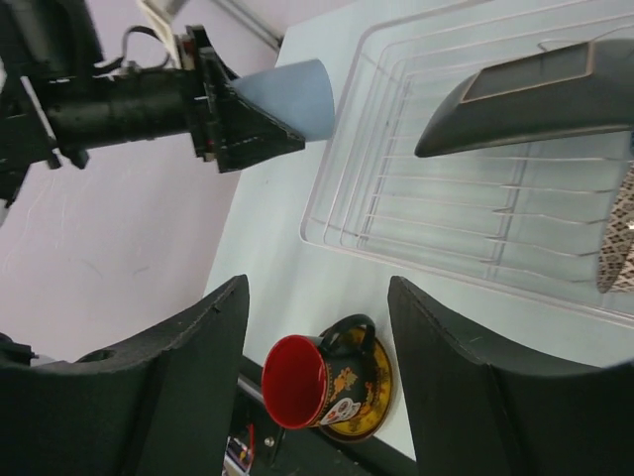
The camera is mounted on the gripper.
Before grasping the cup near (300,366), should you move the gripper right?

nope

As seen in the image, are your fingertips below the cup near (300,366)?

Nope.

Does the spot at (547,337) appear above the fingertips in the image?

Nope.

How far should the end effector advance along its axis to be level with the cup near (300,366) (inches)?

About 4.2 inches, forward only.

